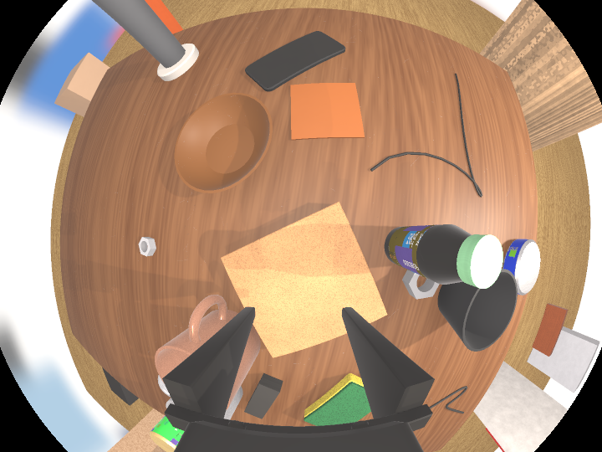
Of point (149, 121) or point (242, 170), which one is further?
point (149, 121)

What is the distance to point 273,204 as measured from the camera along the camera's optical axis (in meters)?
0.226

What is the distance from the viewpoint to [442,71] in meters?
0.205

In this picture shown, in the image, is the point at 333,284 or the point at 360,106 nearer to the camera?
the point at 333,284

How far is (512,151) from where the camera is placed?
0.190 m

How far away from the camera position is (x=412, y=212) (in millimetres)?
210

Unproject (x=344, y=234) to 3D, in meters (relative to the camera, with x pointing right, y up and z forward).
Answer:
(0.042, -0.009, 0.194)

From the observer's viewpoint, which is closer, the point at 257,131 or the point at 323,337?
the point at 323,337

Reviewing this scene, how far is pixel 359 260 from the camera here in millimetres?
192

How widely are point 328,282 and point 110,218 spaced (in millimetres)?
393

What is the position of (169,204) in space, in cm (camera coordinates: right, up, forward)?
(-18.5, 3.0, 24.1)

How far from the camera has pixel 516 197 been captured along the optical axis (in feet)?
0.621

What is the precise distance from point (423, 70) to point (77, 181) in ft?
2.601

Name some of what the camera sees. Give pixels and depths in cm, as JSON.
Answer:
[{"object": "nut", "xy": [424, 289], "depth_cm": 19.5}, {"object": "cup", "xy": [482, 311], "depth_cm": 16.5}, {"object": "bottle", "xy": [446, 254], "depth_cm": 10.1}, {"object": "block", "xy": [263, 396], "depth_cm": 19.8}, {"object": "tile", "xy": [325, 111], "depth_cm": 22.0}, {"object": "box", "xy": [304, 281], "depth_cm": 19.7}]

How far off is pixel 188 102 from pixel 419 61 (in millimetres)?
379

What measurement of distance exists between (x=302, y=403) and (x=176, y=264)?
27.2 centimetres

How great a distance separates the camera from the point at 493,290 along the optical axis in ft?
0.516

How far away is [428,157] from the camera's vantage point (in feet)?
0.685
